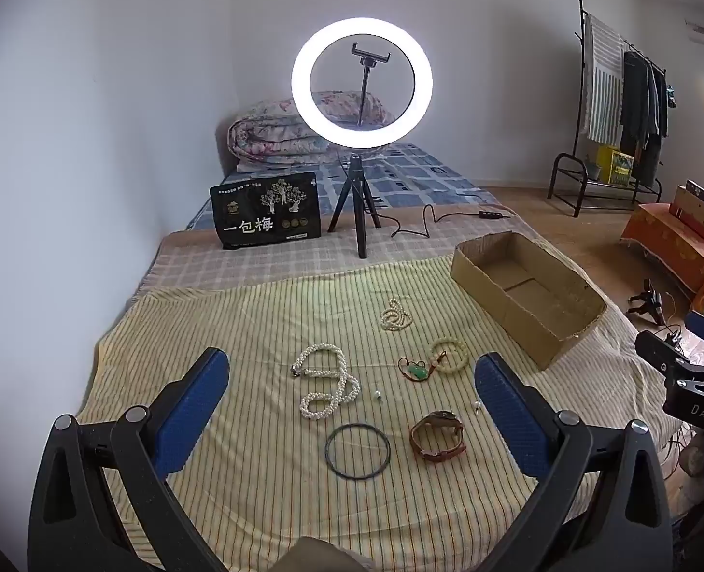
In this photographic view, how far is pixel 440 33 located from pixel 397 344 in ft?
6.134

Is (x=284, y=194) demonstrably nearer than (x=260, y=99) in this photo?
Yes

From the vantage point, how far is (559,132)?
1.675 meters

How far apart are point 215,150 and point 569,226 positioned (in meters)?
1.932

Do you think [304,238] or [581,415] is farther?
[304,238]

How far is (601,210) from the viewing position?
1.648m

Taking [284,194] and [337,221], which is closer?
[284,194]

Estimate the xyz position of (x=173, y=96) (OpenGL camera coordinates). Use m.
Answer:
(-0.528, 0.548, -0.627)

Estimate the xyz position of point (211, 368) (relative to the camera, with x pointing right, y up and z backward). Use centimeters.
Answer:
(-5.0, -3.0, -9.5)

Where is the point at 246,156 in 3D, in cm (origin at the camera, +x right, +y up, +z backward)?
(-45.2, 54.4, -112.4)

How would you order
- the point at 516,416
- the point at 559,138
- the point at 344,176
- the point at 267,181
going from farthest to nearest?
1. the point at 559,138
2. the point at 344,176
3. the point at 267,181
4. the point at 516,416

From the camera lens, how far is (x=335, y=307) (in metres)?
0.469

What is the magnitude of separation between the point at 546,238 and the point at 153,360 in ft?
5.451

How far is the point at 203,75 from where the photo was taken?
829 mm

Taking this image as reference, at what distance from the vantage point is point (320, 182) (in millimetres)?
999

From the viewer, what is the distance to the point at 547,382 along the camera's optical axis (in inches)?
12.85

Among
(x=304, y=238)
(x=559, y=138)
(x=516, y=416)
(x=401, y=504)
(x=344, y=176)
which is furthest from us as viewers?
(x=559, y=138)

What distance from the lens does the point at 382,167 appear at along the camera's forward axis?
3.847 ft

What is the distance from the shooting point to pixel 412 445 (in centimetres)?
28.4

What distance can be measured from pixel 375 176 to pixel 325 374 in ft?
2.920

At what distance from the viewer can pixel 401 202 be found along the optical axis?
854 millimetres

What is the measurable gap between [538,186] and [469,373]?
2.274 meters

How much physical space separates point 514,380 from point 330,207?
79.5 centimetres
